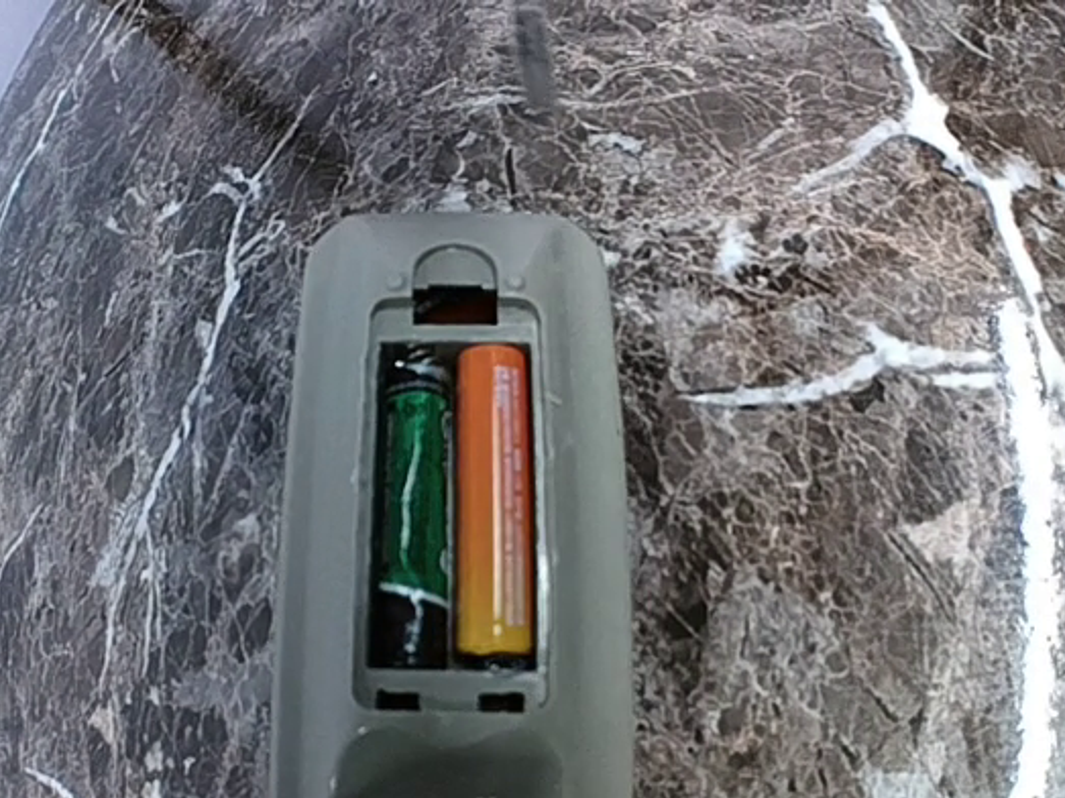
The estimated width of the orange battery is 0.010 m.
The maximum extent of the orange battery is roughly 0.044 m.
